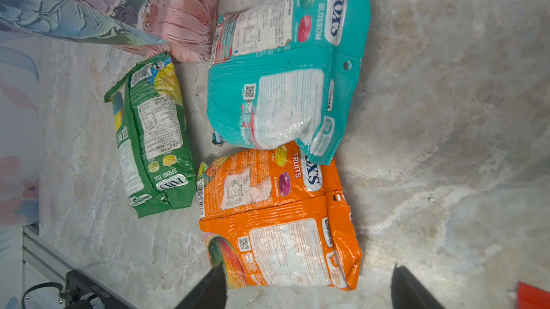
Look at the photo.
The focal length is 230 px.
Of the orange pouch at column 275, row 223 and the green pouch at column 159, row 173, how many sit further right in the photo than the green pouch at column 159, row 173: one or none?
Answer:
one
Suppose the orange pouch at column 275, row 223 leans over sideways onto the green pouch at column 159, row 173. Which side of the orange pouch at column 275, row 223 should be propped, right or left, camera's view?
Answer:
left
